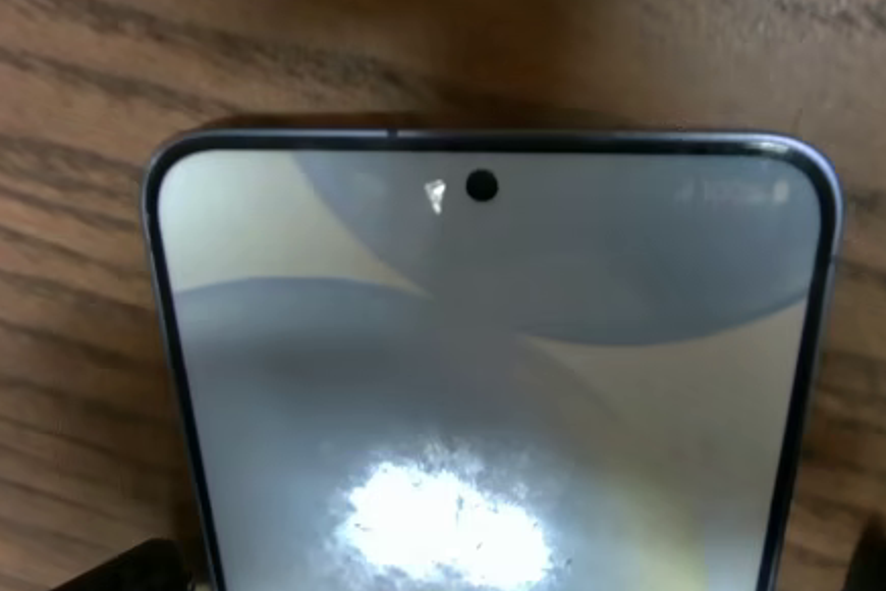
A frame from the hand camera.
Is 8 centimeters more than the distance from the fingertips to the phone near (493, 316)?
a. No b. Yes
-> b
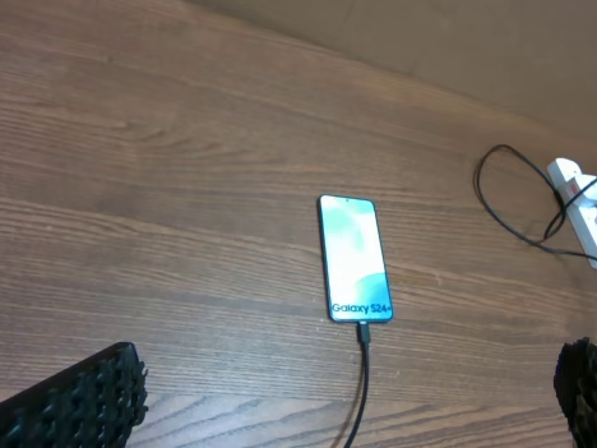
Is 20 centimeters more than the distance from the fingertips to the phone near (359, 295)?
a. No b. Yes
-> a
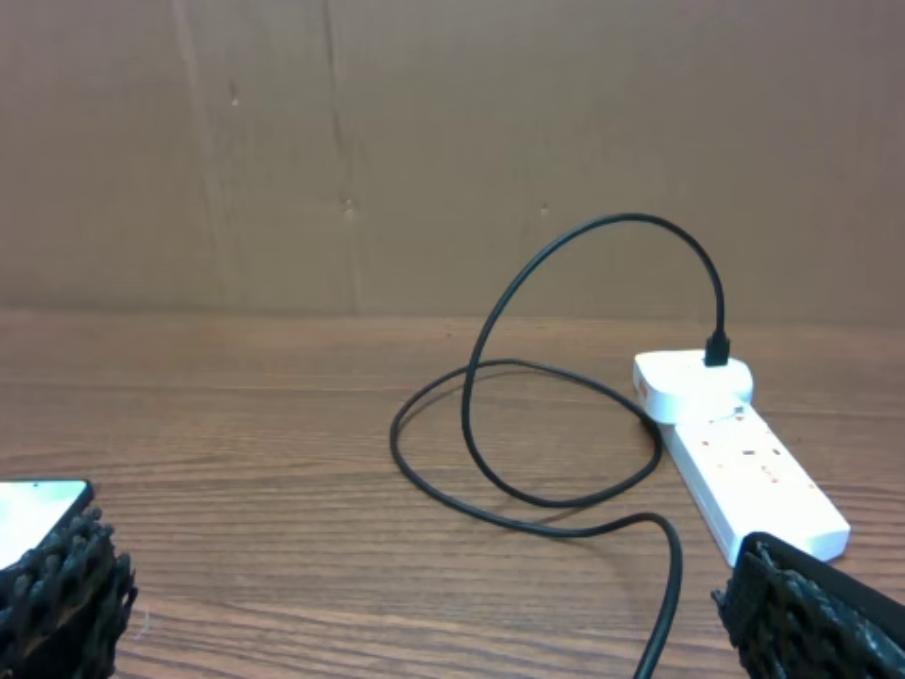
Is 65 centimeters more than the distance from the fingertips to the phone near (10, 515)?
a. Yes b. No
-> a
